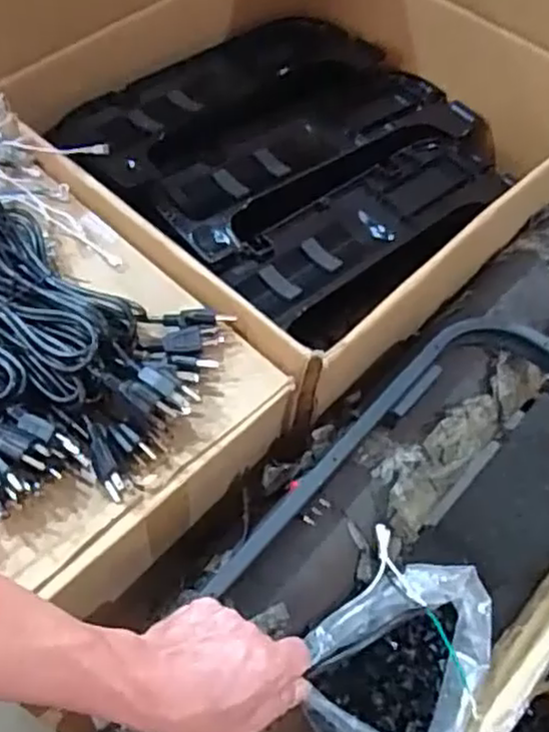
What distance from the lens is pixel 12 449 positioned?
1.809 feet

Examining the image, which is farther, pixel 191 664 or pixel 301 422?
pixel 301 422

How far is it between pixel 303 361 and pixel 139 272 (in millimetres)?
204

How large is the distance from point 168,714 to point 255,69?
0.853 meters

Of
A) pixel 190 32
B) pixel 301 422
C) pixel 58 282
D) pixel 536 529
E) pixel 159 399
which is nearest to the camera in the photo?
pixel 159 399

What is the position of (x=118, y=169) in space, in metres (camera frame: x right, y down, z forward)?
(-0.189, -0.236, 0.837)

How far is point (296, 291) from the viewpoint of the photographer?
0.850 m

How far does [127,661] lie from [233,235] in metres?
0.548

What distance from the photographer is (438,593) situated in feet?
2.155

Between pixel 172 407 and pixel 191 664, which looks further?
pixel 172 407

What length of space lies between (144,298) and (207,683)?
1.236 ft

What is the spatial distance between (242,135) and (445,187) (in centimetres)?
28.1

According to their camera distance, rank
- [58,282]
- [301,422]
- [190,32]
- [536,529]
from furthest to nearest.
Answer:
[190,32] → [536,529] → [301,422] → [58,282]

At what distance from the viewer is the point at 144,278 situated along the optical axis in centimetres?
72.3

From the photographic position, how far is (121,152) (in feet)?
2.823

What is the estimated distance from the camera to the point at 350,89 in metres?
1.034

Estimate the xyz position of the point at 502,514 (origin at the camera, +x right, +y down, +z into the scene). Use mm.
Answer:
(276, 183, 912)

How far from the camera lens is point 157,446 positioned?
615 millimetres

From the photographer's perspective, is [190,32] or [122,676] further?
[190,32]

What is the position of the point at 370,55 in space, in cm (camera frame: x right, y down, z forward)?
(13.6, -45.8, 107.2)

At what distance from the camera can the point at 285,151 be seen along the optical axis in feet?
3.167

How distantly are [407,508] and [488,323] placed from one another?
20.3cm

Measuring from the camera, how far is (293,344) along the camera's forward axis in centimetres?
65.8
